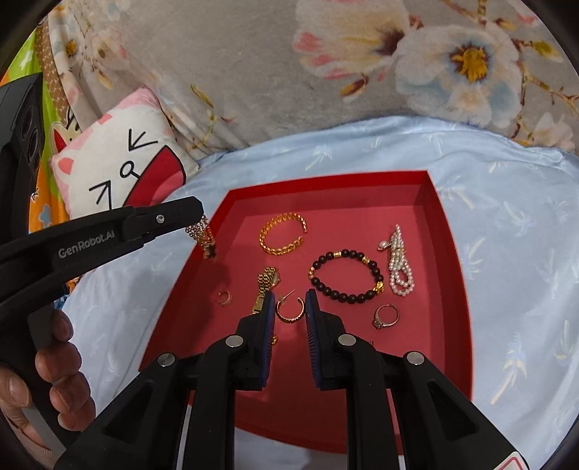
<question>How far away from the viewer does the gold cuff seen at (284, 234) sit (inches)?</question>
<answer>approximately 10.4 in</answer>
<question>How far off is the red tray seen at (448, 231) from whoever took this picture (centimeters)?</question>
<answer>approximately 14.5 cm</answer>
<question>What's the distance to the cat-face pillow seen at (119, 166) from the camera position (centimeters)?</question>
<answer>approximately 35.4 cm</answer>
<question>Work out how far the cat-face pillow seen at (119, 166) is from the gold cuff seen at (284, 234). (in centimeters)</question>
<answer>approximately 40.0 cm</answer>
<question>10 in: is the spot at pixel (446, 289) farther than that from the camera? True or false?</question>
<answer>false</answer>
